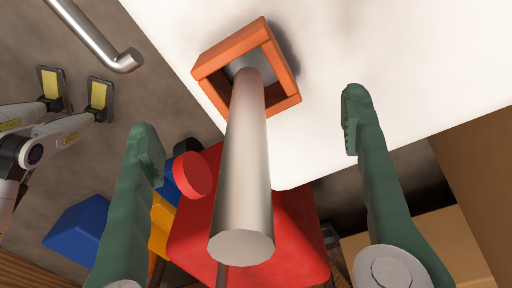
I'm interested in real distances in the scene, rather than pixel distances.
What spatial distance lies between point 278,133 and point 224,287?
2.013 ft

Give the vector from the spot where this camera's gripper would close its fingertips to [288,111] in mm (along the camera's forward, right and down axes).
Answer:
(101, 41, -21)

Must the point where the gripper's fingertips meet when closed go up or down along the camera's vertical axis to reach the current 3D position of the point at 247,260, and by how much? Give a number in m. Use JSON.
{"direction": "down", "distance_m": 0.061}

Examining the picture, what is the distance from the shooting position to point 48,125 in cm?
85.5

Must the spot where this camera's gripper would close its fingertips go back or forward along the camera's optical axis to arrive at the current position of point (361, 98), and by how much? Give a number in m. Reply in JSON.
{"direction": "back", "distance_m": 0.027}

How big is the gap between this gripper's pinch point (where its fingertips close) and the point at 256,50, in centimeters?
9.6

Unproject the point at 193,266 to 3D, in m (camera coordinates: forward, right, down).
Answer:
(0.900, -0.222, 0.435)

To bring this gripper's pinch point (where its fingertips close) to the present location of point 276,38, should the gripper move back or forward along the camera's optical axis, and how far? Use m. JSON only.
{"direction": "forward", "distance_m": 0.055}

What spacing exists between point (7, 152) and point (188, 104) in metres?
0.668

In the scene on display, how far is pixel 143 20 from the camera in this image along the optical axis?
0.228 m

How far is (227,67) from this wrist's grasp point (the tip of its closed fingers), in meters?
0.096

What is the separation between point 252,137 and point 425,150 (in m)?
1.573

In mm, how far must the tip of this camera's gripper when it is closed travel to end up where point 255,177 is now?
72

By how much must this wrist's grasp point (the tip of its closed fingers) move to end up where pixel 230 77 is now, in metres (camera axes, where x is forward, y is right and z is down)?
(0.077, -0.020, -0.052)

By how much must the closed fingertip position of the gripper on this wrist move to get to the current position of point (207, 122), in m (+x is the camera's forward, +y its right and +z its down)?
(1.104, -0.240, -0.094)

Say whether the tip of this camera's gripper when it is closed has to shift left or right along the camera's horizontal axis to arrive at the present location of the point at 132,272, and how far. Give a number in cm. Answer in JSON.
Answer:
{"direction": "left", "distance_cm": 3.8}

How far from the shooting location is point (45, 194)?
1.589 meters

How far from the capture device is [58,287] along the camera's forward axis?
214.9cm

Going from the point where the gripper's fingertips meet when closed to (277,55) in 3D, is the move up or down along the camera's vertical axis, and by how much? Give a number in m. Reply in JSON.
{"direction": "up", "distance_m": 0.054}

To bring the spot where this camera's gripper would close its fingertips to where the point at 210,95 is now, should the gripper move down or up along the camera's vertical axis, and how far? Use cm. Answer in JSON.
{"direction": "up", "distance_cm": 2.7}
